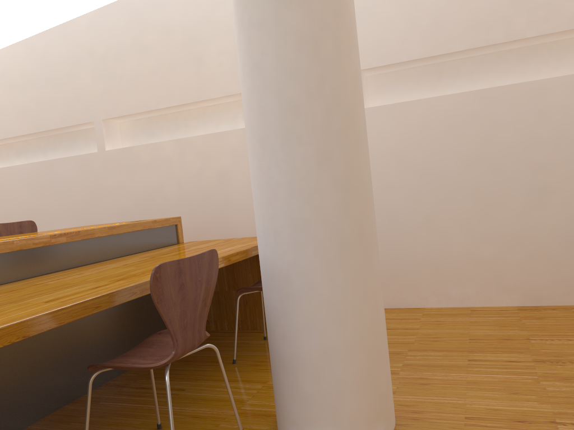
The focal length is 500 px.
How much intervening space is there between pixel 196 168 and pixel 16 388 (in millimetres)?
2172

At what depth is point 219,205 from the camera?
12.6 feet

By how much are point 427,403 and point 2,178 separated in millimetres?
4329

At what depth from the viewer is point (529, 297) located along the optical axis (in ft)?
10.2

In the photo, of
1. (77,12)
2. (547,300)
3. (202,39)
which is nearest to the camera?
(547,300)

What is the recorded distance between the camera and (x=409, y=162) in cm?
330

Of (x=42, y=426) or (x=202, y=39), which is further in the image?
(x=202, y=39)

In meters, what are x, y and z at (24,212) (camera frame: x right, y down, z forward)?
(-2.40, -0.02, 4.56)

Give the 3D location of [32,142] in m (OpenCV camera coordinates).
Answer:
(-2.43, -0.69, 4.75)

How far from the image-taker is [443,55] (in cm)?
322

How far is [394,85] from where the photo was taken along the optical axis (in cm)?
351

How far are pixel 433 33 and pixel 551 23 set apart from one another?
68cm

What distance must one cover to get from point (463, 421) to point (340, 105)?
1.17 m

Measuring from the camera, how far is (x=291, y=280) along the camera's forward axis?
161 centimetres

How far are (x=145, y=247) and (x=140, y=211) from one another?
3.91 ft

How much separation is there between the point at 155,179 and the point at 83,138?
1.03 metres

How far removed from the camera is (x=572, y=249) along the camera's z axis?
2999 millimetres

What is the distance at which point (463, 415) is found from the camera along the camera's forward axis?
178 centimetres

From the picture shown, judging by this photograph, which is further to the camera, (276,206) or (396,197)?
(396,197)

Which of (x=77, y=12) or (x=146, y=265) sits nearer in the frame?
(x=146, y=265)

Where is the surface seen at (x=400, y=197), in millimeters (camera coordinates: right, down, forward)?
(763, -119, 3340)

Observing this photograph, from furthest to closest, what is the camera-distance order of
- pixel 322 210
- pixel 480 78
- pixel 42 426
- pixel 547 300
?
pixel 480 78 → pixel 547 300 → pixel 42 426 → pixel 322 210

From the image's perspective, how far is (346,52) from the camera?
162 cm
